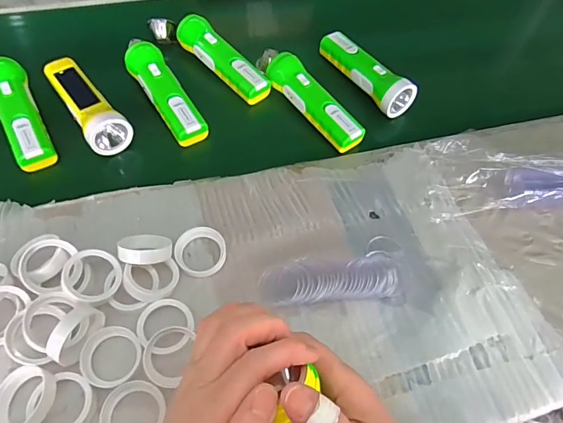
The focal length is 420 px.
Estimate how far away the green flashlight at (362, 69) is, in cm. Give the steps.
Edge pixels: (326, 35), (409, 108)
Actual span ≈ 15.4 cm
Span in pixels = √((409 - 326)² + (108 - 35)²) = 111 px
Depth = focal length × actual span / span in pixels = 420 × 15.4 / 111 = 58.3 cm
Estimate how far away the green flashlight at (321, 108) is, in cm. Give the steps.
Edge pixels: (271, 57), (355, 146)
Actual span ≈ 16.4 cm
Span in pixels = √((355 - 271)² + (146 - 57)²) = 122 px
Depth = focal length × actual span / span in pixels = 420 × 16.4 / 122 = 56.5 cm
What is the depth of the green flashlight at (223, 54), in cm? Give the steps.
Edge pixels: (180, 20), (264, 98)
Actual span ≈ 16.0 cm
Span in pixels = √((264 - 180)² + (98 - 20)²) = 115 px
Depth = focal length × actual span / span in pixels = 420 × 16.0 / 115 = 58.4 cm
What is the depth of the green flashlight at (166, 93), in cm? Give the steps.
Edge pixels: (130, 40), (198, 142)
Actual span ≈ 16.3 cm
Span in pixels = √((198 - 130)² + (142 - 40)²) = 123 px
Depth = focal length × actual span / span in pixels = 420 × 16.3 / 123 = 55.7 cm
